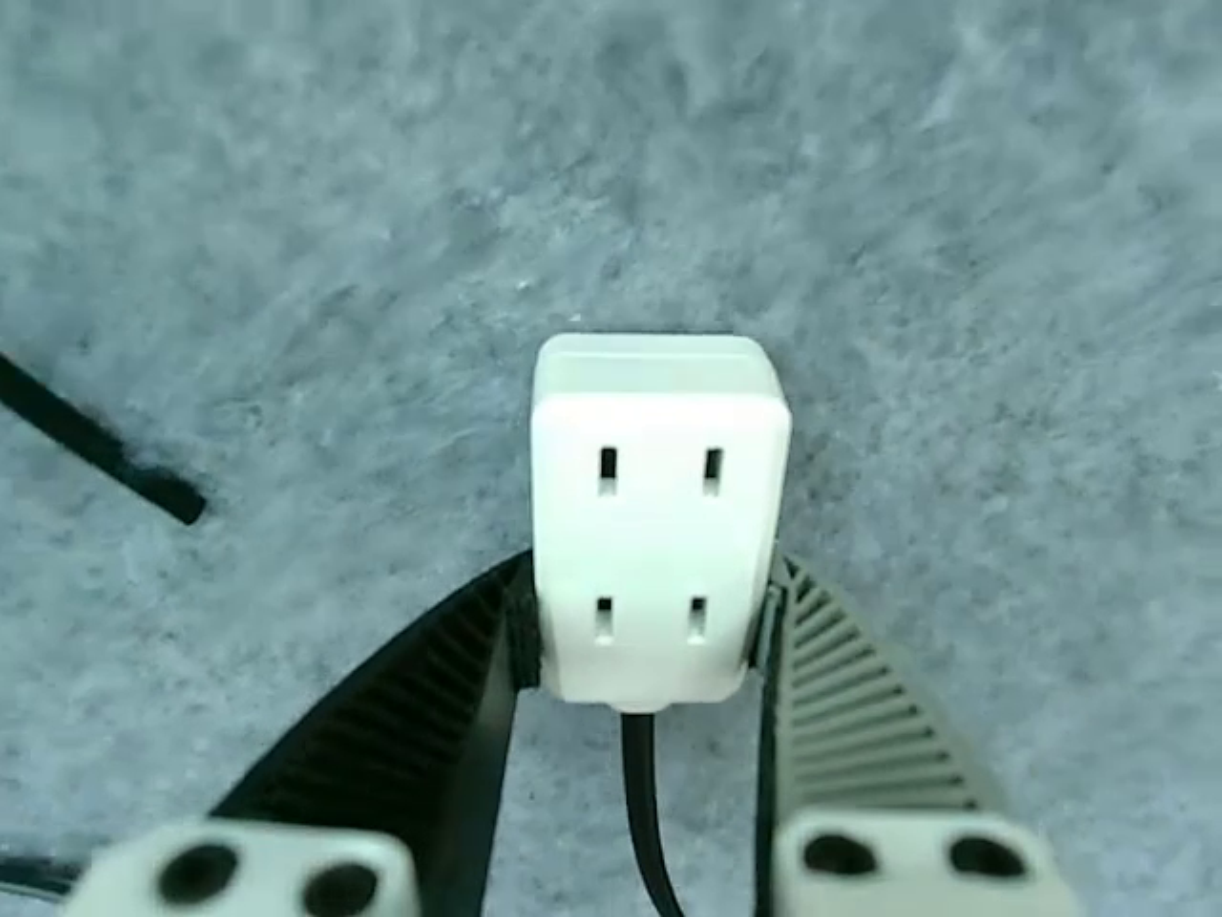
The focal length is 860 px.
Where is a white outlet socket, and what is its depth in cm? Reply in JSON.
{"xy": [659, 507], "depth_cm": 10.8}
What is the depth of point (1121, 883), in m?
0.202
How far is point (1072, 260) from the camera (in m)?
0.109
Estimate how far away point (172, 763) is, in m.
0.161
